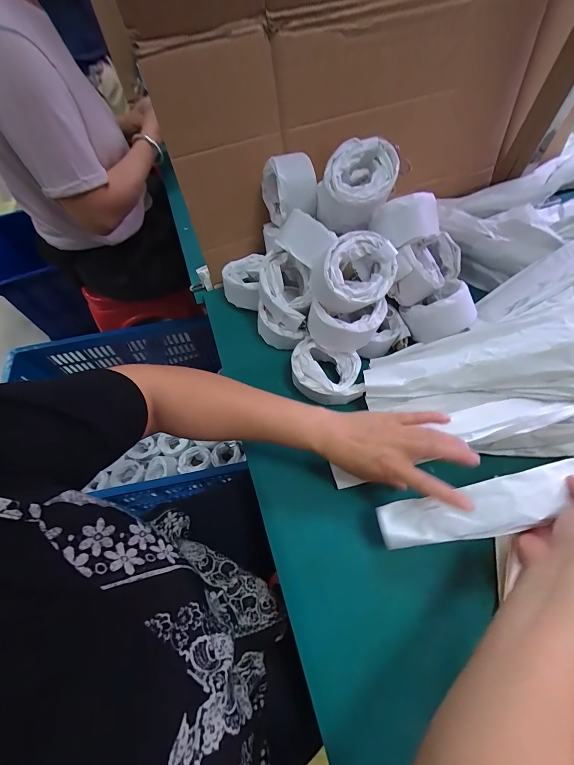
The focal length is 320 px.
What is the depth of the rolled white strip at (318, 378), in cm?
45.3
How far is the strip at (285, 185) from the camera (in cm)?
46.3
